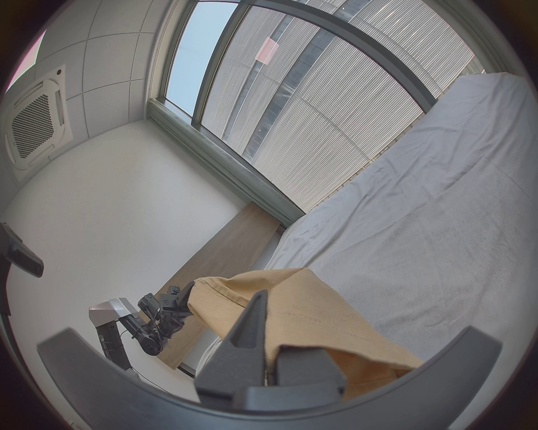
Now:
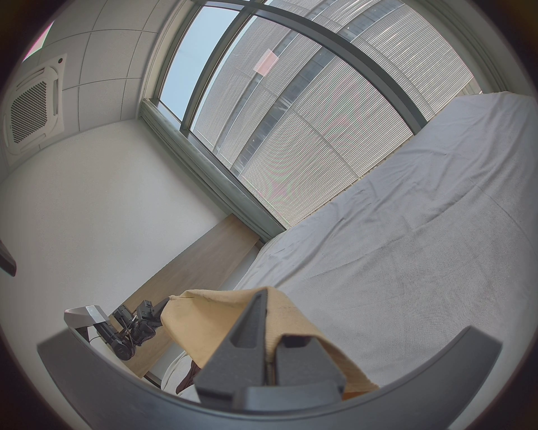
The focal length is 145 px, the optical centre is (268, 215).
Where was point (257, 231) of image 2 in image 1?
[278, 217]
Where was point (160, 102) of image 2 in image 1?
[166, 100]
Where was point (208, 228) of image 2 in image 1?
[229, 217]
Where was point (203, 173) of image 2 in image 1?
[220, 164]
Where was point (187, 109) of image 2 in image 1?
[196, 104]
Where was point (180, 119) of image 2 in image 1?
[190, 115]
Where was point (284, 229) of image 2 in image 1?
[304, 213]
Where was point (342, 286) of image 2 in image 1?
[377, 251]
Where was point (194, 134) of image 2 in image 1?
[205, 127]
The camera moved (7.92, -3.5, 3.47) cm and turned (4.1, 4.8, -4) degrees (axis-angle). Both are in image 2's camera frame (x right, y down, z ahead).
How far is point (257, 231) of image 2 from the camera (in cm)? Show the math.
Same point in image 1: (278, 217)
Lens distortion: small
Without the rotation = (278, 217) rotated by (-4.1, -4.8, 4) degrees = (265, 228)
Disparity in x = 265 − 257 = 8 px, too small to triangulate
Depth ≈ 145.7 cm
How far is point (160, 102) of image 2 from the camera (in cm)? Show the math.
Same point in image 1: (166, 100)
Lens distortion: too large to triangulate
Depth ≈ 145.0 cm
